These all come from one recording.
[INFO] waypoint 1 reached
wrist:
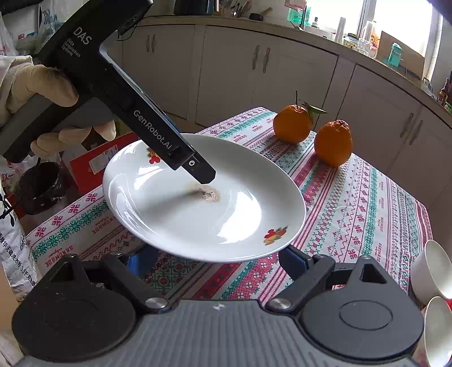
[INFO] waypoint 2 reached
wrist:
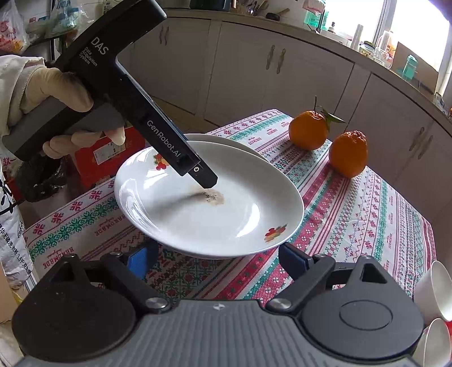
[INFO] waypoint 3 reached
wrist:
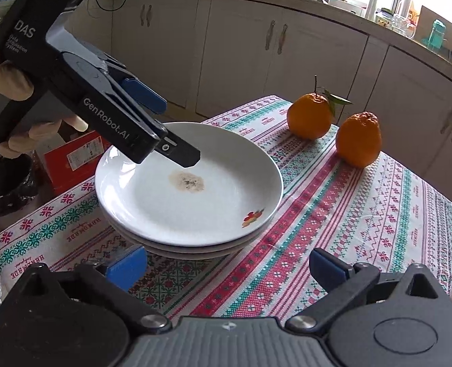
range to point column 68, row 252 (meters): 0.19
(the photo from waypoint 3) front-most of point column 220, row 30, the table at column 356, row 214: table at column 356, row 214
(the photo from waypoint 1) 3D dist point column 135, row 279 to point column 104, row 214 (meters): 0.19
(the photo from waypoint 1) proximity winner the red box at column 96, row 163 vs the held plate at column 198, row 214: held plate
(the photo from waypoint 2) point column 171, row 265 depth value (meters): 0.19
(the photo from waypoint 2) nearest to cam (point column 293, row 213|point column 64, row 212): point column 293, row 213
